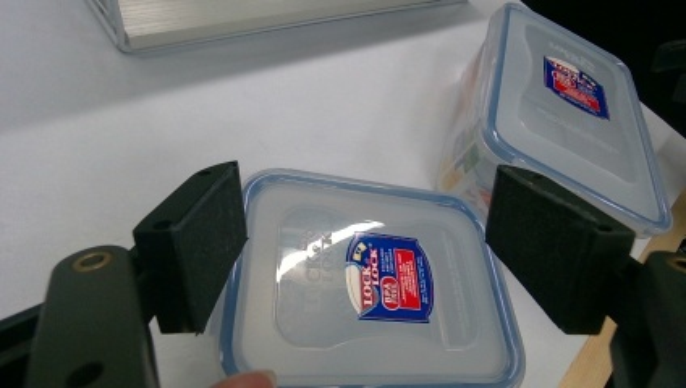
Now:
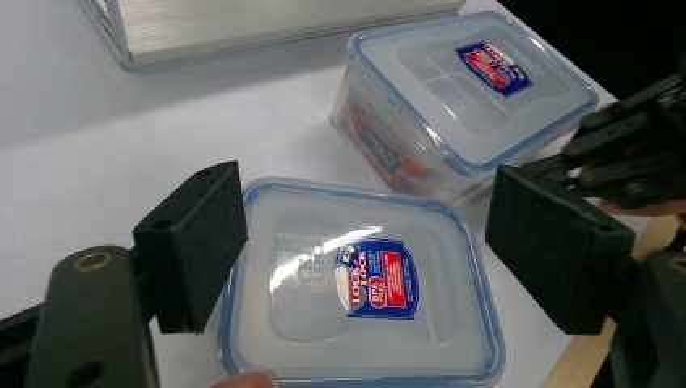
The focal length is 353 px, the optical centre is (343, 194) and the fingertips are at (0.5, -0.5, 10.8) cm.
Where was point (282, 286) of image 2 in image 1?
[288, 286]
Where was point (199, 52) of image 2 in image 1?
[201, 36]
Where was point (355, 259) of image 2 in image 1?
[366, 257]
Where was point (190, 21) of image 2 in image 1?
[190, 3]
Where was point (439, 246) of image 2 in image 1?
[454, 244]
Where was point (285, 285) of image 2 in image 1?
[292, 284]
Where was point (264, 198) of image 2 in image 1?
[269, 190]
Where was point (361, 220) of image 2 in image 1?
[372, 215]
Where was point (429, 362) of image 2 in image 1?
[445, 369]
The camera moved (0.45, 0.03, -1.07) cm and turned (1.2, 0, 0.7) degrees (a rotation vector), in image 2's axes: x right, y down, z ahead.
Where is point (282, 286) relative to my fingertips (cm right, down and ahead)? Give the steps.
Same point in image 1: (288, 286)
Lens distortion: small
Without the rotation = (288, 286) rotated by (-1.2, 0, -0.7) degrees = (289, 295)
Shift in y = 295 - 286 = 9 px, too small to triangulate
Depth ~ 13.8 cm
Right of the camera = (x - centre x) * depth / focal length = (282 - 343) * 13.8 / 353 = -2.4 cm
Down from the camera = (y - centre y) * depth / focal length = (286 - 194) * 13.8 / 353 = 3.6 cm
From the fingertips = (right, down, depth) - fingertips = (-2.4, 3.6, 13.8) - (0.5, -0.5, 10.8) = (-2.9, 4.1, 3.0) cm
Between the fingers? no
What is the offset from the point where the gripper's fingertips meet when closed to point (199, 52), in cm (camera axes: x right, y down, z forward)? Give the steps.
Same point in image 1: (201, 36)
Lens distortion: small
Without the rotation = (201, 36) rotated by (-1.2, 0, -0.7) degrees = (200, 47)
Shift in y = 47 - 52 = -5 px, too small to triangulate
Depth ~ 26.1 cm
Right of the camera = (x - centre x) * depth / focal length = (199 - 343) * 26.1 / 353 = -10.6 cm
Down from the camera = (y - centre y) * depth / focal length = (52 - 194) * 26.1 / 353 = -10.5 cm
From the fingertips = (right, down, depth) - fingertips = (-10.6, -10.5, 26.1) - (0.5, -0.5, 10.8) = (-11.1, -10.0, 15.3) cm
Between the fingers? no
